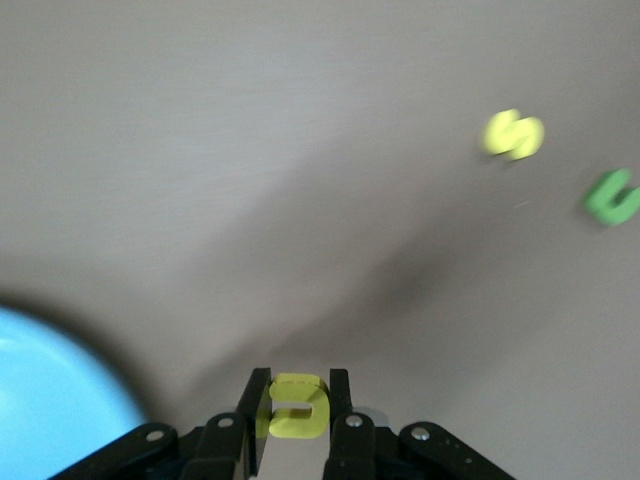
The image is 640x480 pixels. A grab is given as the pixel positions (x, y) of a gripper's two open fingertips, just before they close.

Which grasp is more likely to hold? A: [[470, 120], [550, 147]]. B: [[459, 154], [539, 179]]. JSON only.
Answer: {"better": "A", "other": "slips"}

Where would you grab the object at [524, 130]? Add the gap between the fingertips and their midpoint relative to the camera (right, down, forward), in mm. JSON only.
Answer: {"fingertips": [[465, 141], [554, 131]], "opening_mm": 47, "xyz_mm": [96, -55, 198]}

